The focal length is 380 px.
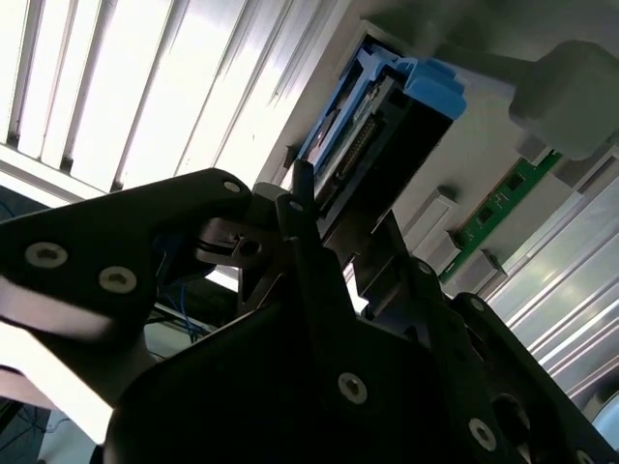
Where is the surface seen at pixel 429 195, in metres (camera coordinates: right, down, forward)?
(0.089, -0.025, 0.281)

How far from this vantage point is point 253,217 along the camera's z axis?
11.3 cm

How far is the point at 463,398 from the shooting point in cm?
7.3

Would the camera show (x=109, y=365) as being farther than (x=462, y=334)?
No

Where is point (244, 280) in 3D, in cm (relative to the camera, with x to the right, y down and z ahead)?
(-2.0, 1.6, 11.8)

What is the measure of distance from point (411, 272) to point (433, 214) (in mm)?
176

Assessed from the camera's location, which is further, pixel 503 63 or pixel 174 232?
pixel 503 63

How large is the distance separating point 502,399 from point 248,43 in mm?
236

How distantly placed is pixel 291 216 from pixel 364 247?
3.7 centimetres

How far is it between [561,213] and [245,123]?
249 millimetres

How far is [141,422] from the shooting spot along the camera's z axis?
0.05m

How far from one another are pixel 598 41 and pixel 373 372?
0.27 m

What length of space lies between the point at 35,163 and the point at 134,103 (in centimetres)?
9.8

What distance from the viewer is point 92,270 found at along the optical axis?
0.07 metres

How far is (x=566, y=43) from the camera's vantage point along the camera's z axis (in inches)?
4.63

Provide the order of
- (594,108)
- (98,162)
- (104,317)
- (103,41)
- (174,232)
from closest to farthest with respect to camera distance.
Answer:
(104,317), (174,232), (594,108), (103,41), (98,162)

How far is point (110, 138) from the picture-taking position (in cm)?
27.8

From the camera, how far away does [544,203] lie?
0.923 feet

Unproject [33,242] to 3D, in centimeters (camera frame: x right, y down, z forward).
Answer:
(-4.9, 0.2, 6.8)

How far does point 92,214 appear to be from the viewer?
80 millimetres

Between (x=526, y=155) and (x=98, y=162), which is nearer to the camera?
(x=526, y=155)

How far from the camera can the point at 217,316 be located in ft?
4.45

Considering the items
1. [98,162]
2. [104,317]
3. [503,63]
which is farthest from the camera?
[98,162]
